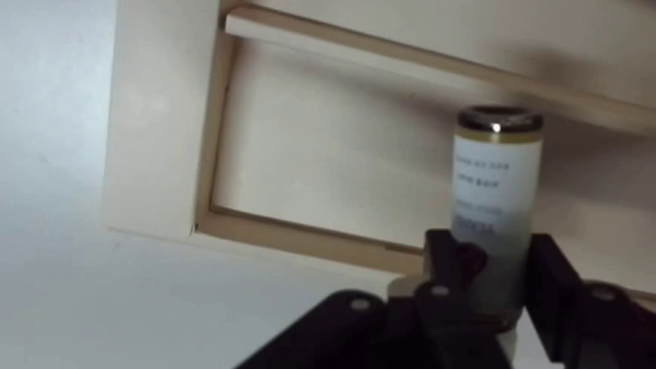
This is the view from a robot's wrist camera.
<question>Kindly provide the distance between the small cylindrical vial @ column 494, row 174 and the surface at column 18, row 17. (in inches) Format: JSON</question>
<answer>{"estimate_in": 7.8}</answer>
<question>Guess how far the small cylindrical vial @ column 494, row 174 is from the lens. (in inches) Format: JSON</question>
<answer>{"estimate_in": 5.9}</answer>
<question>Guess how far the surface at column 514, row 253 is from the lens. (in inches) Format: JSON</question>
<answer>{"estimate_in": 6.0}</answer>
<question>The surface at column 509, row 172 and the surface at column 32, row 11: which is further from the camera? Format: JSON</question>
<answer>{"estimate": "surface at column 32, row 11"}</answer>
